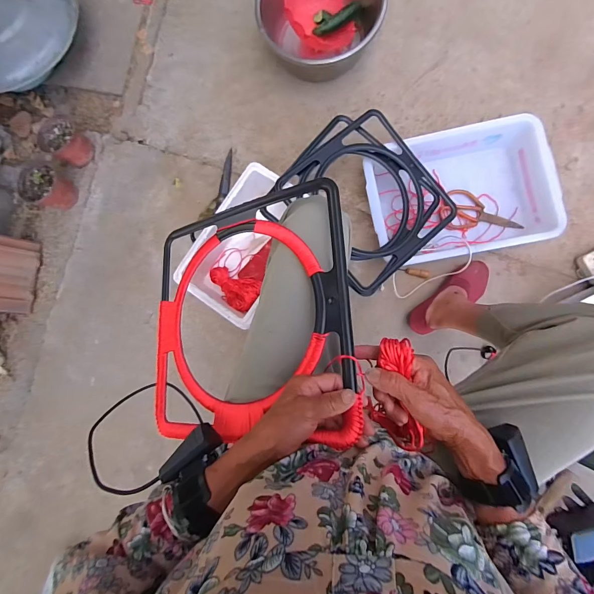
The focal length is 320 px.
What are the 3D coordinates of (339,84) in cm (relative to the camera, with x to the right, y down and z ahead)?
(11.9, -59.7, 91.2)

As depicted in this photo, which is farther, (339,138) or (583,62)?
(583,62)

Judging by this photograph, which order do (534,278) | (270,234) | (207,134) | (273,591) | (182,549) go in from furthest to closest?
(207,134)
(534,278)
(270,234)
(182,549)
(273,591)

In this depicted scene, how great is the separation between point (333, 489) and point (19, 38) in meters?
1.282

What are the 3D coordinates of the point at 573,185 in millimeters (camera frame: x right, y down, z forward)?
(720, -291, 847)

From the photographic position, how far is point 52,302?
952 millimetres

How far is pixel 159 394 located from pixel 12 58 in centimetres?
101.7

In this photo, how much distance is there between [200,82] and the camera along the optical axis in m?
0.926

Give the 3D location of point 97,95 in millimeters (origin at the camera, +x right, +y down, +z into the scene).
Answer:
(-606, -611, 985)

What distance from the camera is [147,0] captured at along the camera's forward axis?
3.230 feet

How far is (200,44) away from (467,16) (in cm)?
74.3

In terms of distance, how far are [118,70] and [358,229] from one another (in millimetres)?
865

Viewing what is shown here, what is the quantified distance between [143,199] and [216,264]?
0.303 meters

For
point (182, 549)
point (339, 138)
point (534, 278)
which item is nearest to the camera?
point (182, 549)

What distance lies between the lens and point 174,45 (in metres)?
0.935

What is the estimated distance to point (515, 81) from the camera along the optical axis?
0.865 meters

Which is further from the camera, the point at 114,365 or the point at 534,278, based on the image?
the point at 114,365

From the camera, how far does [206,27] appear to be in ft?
3.065

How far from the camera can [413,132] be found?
0.873 metres

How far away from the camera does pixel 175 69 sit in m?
0.935

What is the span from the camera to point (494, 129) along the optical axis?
80.9 cm

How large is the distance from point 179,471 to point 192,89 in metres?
0.988
